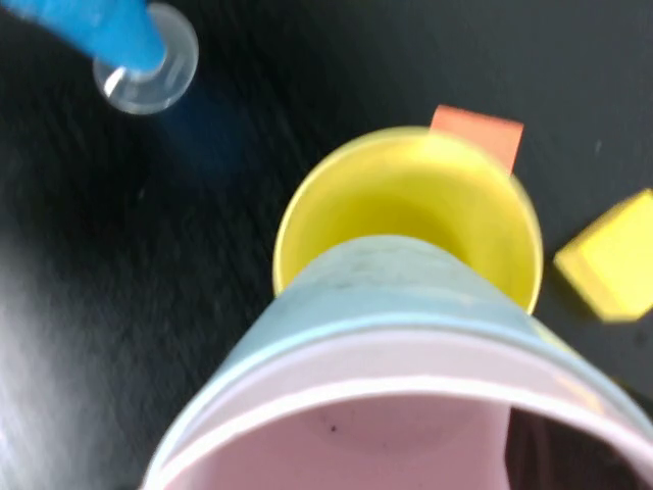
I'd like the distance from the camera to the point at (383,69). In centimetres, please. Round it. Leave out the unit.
31
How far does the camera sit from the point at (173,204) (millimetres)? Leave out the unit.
305
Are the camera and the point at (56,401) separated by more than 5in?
yes
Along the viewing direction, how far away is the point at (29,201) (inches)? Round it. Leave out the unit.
12
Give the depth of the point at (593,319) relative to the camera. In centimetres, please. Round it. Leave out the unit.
29
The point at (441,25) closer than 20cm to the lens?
no
